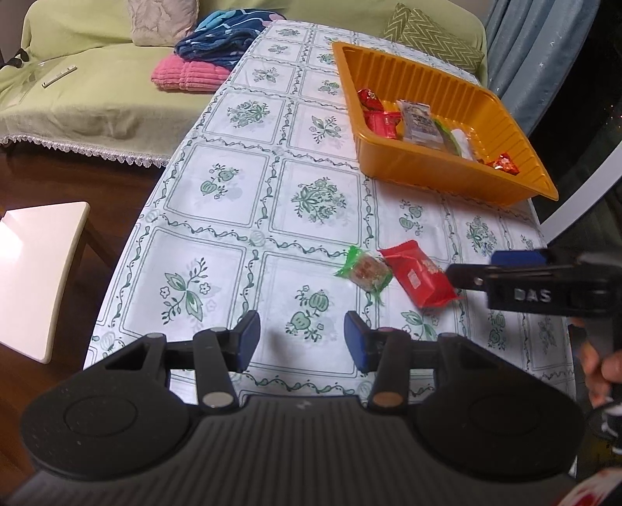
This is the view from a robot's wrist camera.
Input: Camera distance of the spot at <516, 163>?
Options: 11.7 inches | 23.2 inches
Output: 11.7 inches
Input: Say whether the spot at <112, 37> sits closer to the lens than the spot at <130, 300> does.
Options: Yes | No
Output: No
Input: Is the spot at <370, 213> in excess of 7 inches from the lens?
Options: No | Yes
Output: Yes
